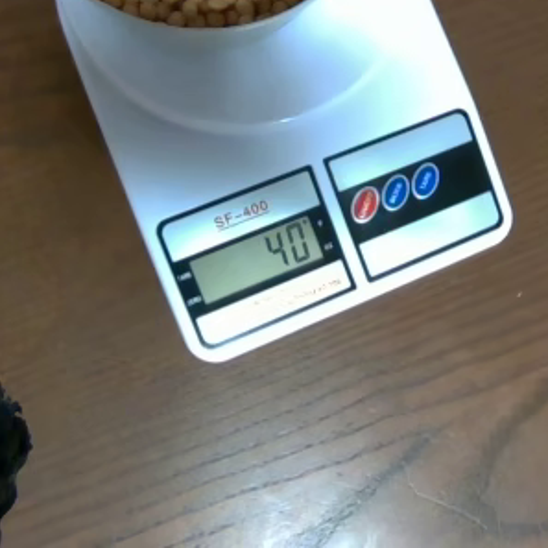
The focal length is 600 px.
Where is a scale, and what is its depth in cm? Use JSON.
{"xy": [440, 69], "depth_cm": 26.1}
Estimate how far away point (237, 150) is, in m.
0.244
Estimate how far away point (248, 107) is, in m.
0.232
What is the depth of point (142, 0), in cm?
21.5
